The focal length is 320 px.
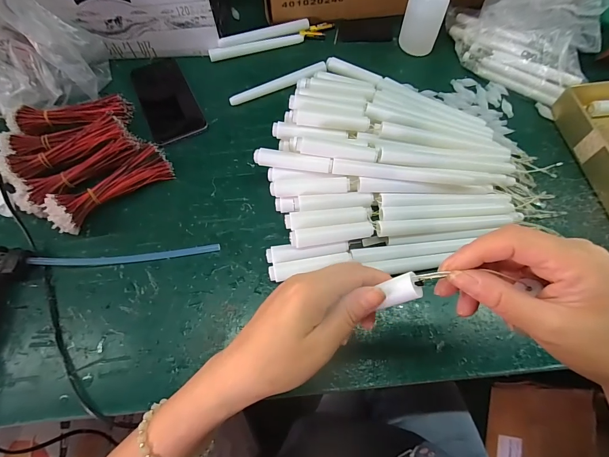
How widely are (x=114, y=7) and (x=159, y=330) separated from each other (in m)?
0.42

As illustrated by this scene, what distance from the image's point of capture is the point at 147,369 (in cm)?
31.9

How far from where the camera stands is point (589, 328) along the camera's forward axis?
6.40 inches

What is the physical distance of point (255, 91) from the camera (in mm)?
461

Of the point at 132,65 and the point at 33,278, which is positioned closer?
the point at 33,278

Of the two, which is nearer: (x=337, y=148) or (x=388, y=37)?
(x=337, y=148)

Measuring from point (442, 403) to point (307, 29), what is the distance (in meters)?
0.63

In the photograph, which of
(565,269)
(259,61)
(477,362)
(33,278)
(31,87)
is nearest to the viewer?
(565,269)

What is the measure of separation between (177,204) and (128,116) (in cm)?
15.6

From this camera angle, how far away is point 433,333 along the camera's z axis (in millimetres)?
323

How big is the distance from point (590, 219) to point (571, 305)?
0.936 ft

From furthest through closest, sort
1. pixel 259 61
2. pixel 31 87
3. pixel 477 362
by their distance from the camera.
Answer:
pixel 259 61
pixel 31 87
pixel 477 362

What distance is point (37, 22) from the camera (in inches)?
14.94

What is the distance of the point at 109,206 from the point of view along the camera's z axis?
0.40 meters

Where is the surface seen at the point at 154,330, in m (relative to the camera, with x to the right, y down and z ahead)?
(-0.156, 0.106, 0.334)

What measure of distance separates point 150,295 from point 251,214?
0.464 feet

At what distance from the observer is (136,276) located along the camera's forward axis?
36.0cm

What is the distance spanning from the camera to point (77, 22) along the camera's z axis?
0.43 meters

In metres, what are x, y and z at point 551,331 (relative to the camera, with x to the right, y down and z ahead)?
(0.131, 0.055, 0.171)

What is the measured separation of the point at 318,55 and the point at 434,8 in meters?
0.17

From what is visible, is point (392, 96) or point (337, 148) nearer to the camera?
point (337, 148)

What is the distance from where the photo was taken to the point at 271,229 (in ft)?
1.25

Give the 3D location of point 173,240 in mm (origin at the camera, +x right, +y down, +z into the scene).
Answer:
(-153, 14, 375)
